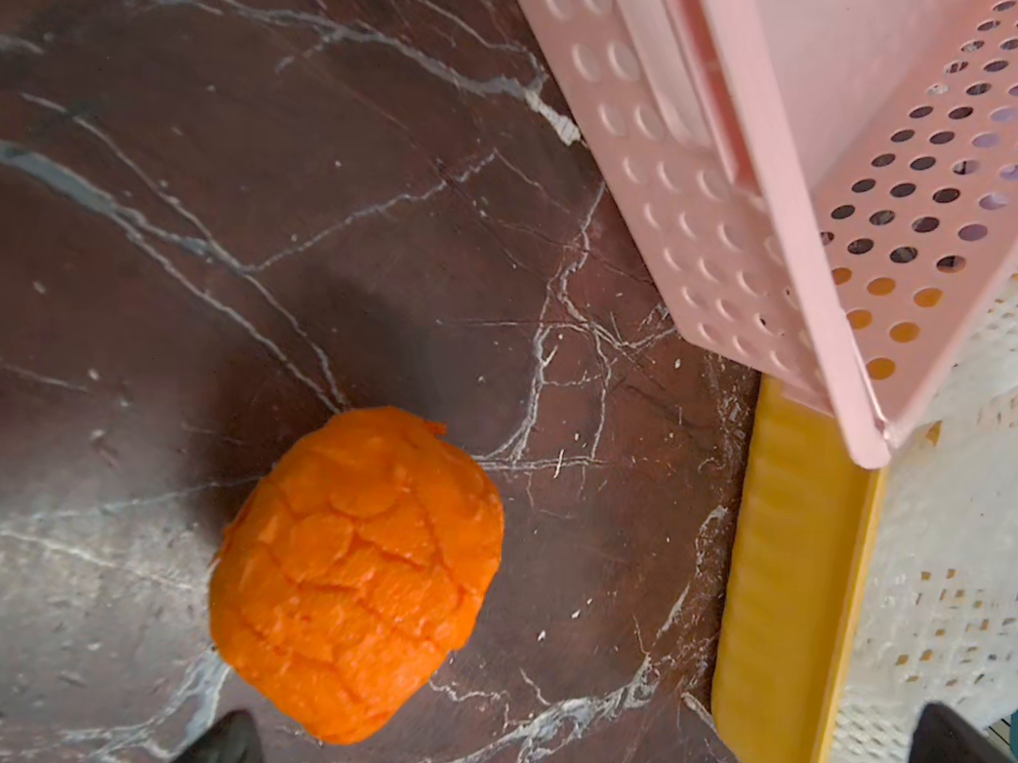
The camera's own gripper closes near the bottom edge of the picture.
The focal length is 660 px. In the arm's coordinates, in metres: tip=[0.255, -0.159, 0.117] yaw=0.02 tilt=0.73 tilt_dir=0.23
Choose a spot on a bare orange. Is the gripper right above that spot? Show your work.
Bare orange: at (359, 571)
Spot straight below the gripper: (430, 578)
Error right in the image ≈ -0.011 m
Error up in the image ≈ 0.004 m
Image right, in the arm's axes = (cos(yaw), sin(yaw)) = (cos(0.02), sin(0.02)) = (1.000, 0.020)
Image up, in the arm's axes = (-sin(yaw), cos(yaw)) = (-0.020, 1.000)
Move = error right * image right + error up * image up = -0.011 * (1.000, 0.020) + 0.004 * (-0.020, 1.000) = (-0.011, 0.004) m
New position = tip + move = (0.255, -0.159) + (-0.011, 0.004) = (0.244, -0.155) m
Distance to move = sqrt((-0.011)^2 + 0.004^2) = 0.012 m
Lined up (within 0.02 m)? 0.012 < 0.02, so yes
